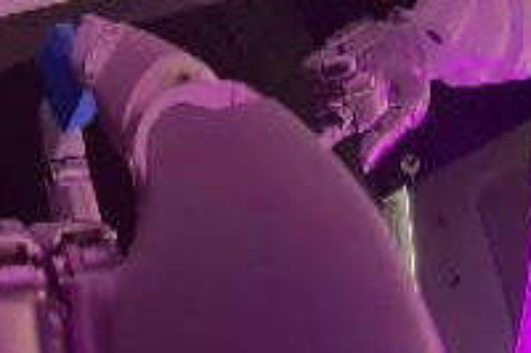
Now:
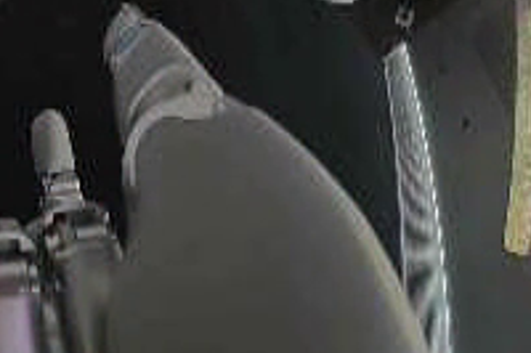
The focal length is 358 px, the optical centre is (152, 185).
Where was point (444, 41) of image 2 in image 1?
[448, 194]
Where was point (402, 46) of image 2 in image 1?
[403, 192]
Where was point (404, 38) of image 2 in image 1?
[407, 184]
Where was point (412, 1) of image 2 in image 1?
[421, 151]
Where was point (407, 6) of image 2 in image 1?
[415, 155]
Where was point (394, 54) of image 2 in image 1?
[394, 197]
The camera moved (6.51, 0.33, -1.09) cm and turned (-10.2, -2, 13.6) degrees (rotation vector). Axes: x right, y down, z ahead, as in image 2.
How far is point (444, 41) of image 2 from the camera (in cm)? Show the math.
Same point in image 1: (448, 194)
Lens distortion: too large to triangulate
Depth by eye ~ 193.4 cm
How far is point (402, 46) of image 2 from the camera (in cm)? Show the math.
Same point in image 1: (403, 192)
Lens distortion: too large to triangulate
Depth by eye ~ 218.0 cm
